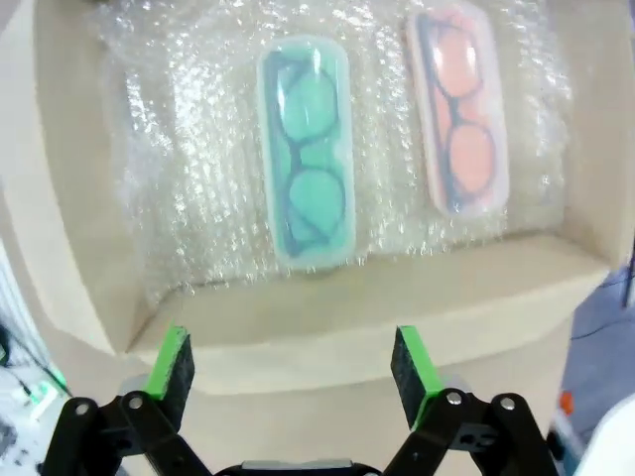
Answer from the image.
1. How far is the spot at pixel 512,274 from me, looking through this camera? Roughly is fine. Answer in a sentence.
The estimated depth of the spot at pixel 512,274 from the camera is 23 centimetres.
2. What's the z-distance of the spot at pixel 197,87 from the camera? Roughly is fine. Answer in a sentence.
The range from the camera to the spot at pixel 197,87 is 24 centimetres.
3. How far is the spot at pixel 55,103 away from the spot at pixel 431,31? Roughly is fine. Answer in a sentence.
The straight-line distance between the spot at pixel 55,103 and the spot at pixel 431,31 is 25 centimetres.
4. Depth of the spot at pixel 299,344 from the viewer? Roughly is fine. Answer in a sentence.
Seen from the camera, the spot at pixel 299,344 lies at a depth of 21 centimetres.
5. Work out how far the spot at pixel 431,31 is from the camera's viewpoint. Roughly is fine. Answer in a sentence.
The spot at pixel 431,31 lies at roughly 21 centimetres from the camera.
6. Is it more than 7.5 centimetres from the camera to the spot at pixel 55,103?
yes
